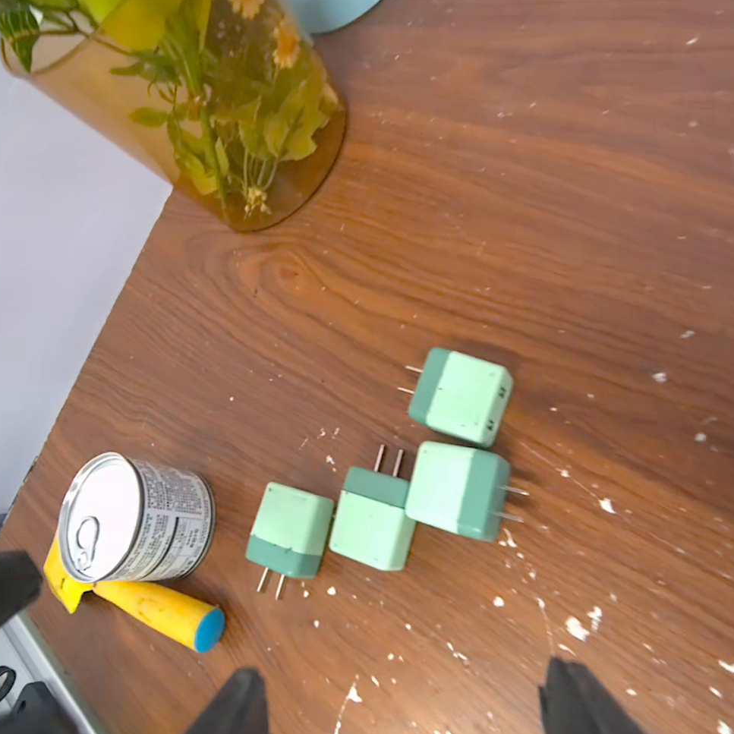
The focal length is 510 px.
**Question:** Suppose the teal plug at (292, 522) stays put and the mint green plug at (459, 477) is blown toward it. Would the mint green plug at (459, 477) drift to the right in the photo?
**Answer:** no

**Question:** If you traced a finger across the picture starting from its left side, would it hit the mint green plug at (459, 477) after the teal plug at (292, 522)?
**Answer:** yes

